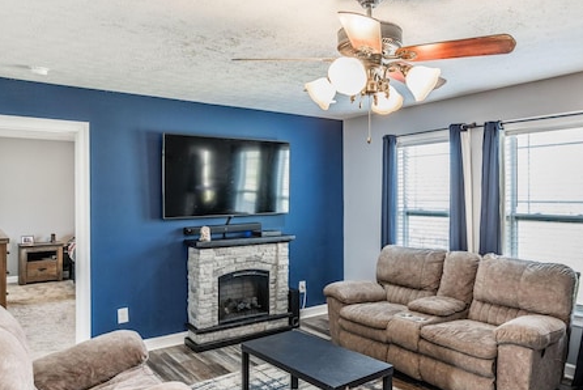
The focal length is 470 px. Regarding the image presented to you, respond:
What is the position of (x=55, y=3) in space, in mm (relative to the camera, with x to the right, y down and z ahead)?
(-1180, -965, 2451)

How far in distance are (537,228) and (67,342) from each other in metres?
4.74

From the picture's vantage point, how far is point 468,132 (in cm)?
439

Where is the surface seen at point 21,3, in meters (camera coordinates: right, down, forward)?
(-1.35, -0.96, 2.46)

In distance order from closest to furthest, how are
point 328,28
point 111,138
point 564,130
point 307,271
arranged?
point 328,28, point 564,130, point 111,138, point 307,271

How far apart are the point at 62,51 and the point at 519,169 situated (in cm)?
375

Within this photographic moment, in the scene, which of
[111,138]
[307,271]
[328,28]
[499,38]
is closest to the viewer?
[499,38]

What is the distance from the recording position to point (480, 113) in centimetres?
431

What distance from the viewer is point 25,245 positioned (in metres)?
8.03

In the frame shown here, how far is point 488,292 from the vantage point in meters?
3.68

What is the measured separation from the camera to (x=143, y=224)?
15.2 ft

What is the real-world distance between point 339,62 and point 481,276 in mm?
2579

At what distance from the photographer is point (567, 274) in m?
3.28

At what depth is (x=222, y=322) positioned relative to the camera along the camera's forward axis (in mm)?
4750

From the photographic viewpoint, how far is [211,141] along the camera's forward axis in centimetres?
486

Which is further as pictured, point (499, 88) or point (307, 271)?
point (307, 271)

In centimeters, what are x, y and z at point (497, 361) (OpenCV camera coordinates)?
(138, 112, 303)

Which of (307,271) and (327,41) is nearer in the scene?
(327,41)

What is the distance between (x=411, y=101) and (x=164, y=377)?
135 inches

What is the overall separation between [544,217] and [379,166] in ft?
6.68

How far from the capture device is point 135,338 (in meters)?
2.90

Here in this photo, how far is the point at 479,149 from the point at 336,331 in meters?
2.17

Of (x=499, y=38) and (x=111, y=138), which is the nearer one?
(x=499, y=38)
